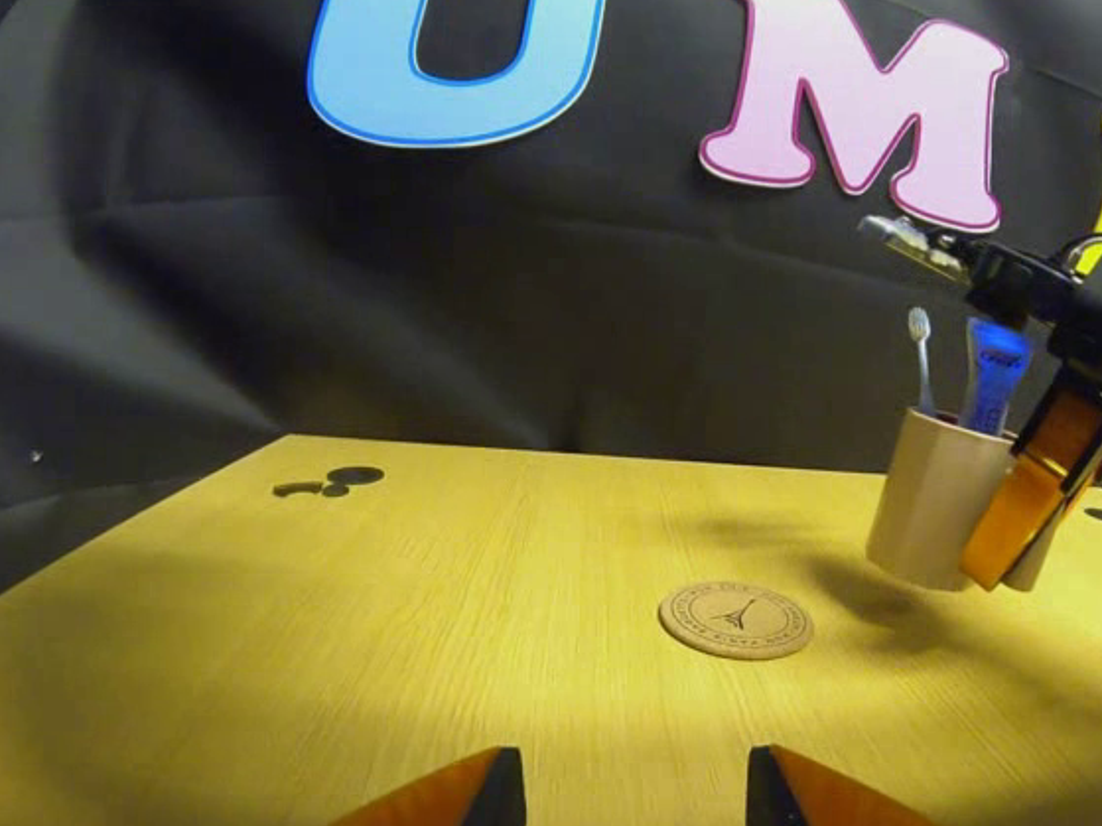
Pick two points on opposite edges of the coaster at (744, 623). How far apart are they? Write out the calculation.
True size ≈ 9.2 cm
Edges: (661, 606), (808, 635)
Size in the image = sqrt((808 - 661)^2 + (635 - 606)^2) = 150 px
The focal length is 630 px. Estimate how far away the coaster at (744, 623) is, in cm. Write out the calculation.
Distance = focal length * true size / size in the image = 630 * 9.2 / 150 = 38.6 cm
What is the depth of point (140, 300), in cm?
48.9
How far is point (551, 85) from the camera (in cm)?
46.3
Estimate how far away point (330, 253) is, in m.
0.531
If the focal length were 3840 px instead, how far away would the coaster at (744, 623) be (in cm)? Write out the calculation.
Distance = focal length * true size / size in the image = 3840 * 9.2 / 150 = 235.5 cm
